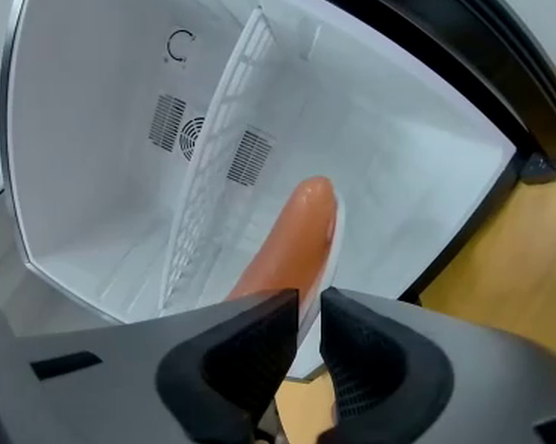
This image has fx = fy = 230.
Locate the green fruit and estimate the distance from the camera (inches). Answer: Green fruit not visible
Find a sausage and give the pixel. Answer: (294, 240)
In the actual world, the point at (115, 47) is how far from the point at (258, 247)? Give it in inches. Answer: 15.4
